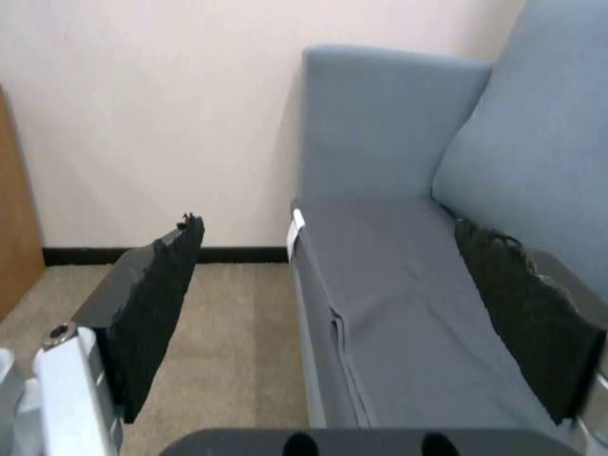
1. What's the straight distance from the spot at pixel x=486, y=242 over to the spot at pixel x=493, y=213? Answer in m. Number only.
0.655
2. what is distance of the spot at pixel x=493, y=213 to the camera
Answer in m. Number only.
0.662
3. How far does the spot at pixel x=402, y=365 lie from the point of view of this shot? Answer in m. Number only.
0.404
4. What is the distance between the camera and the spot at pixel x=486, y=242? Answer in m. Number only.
0.105
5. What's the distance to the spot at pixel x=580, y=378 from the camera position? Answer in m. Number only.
0.073
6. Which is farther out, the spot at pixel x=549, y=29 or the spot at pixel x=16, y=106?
spot at pixel x=16, y=106
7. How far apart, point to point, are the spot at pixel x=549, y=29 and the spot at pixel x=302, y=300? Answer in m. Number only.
0.704
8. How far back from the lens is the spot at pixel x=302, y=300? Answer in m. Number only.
0.612
